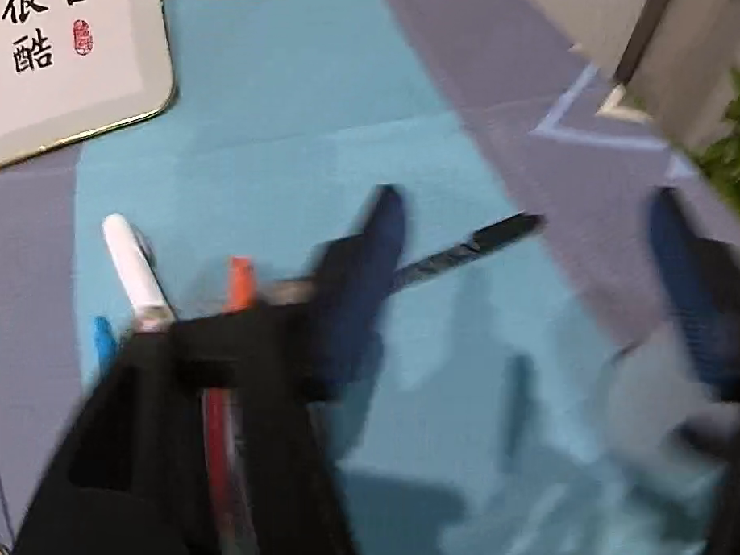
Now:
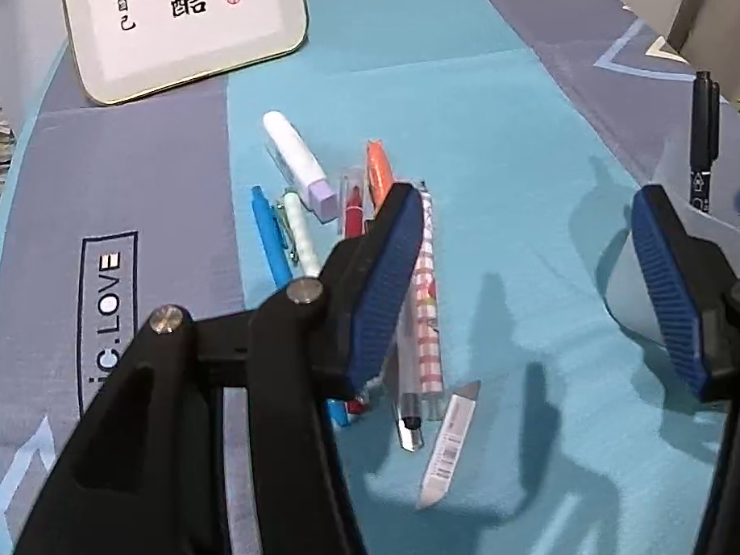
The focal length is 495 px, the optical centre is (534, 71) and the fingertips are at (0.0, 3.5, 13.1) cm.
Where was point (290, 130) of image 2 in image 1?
[133, 244]
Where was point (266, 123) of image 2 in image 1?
[106, 232]
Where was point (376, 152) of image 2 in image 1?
[242, 274]
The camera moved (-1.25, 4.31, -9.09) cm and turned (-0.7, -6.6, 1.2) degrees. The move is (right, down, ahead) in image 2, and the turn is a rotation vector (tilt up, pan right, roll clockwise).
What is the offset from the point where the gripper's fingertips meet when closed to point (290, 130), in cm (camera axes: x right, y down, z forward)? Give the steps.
Match in image 1: (133, 244)
Lens distortion: too large to triangulate
Depth ≈ 26.0 cm
Right of the camera ≈ -14.1 cm
Down from the camera ≈ 3.5 cm
Offset = (right, down, depth) - fingertips = (-14.1, 3.5, 26.0) - (0.0, 3.5, 13.1) = (-14.1, 0.0, 12.9) cm
Would the fingertips close on that exact spot? no
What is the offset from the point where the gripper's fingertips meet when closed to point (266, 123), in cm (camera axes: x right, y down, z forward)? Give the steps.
Match in image 1: (106, 232)
Lens distortion: too large to triangulate
Depth ≈ 26.1 cm
Right of the camera ≈ -15.8 cm
Down from the camera ≈ 3.1 cm
Offset = (right, down, depth) - fingertips = (-15.8, 3.1, 26.1) - (0.0, 3.5, 13.1) = (-15.8, -0.4, 13.0) cm
Would the fingertips close on that exact spot? no
